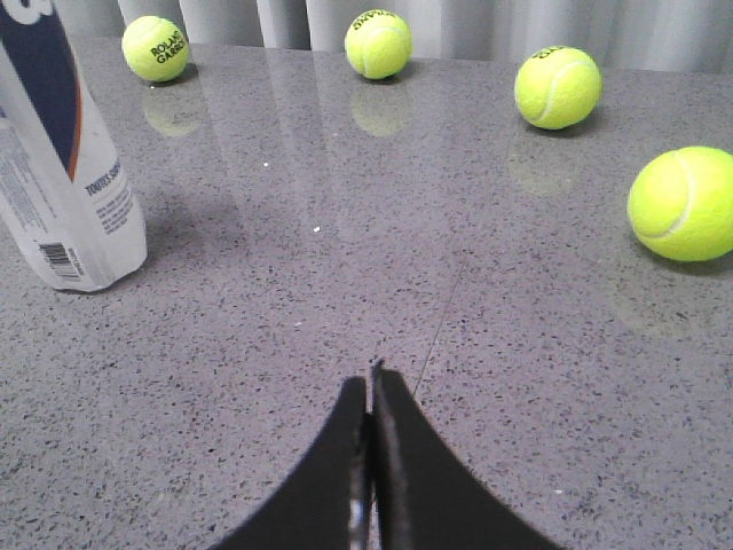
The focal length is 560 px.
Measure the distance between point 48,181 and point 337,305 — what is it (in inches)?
6.87

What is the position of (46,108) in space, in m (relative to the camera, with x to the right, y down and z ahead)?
(-0.162, -0.078, 0.291)

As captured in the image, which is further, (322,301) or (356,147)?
(356,147)

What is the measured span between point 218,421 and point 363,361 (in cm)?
7.9

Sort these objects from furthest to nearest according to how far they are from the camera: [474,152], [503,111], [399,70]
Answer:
[399,70] → [503,111] → [474,152]

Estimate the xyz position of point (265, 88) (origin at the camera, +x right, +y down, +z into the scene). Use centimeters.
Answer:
(-10.4, -18.3, 60.0)

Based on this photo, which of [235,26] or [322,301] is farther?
[235,26]

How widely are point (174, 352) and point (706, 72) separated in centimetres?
58.2

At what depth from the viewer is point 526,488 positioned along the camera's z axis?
24.2cm

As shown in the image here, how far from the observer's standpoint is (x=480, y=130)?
496 mm

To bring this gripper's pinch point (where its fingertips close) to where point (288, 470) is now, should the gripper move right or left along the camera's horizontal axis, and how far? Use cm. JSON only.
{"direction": "left", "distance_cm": 3.7}

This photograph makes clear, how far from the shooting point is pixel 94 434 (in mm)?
278

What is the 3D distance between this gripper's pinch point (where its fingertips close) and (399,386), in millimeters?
14

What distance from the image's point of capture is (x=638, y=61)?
1.961 feet

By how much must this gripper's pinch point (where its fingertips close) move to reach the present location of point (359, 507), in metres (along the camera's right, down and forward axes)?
(-0.003, 0.000, -0.043)

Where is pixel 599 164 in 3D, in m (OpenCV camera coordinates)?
(0.183, -0.075, 0.438)

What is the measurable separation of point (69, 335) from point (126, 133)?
26.8 cm

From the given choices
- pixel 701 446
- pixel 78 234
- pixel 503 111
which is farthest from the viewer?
pixel 503 111

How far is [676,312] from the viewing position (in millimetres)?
314

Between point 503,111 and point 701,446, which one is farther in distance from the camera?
point 503,111

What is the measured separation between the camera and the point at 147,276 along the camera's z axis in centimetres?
36.9

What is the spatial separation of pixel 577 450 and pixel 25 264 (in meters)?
0.363

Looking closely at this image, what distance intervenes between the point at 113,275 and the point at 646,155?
39.9 cm

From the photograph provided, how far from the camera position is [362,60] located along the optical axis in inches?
22.19

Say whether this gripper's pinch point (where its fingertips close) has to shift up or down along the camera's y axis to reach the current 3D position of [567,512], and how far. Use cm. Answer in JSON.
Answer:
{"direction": "down", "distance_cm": 7.1}

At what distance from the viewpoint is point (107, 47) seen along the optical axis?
0.739 m

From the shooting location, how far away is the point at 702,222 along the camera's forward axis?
0.309 metres
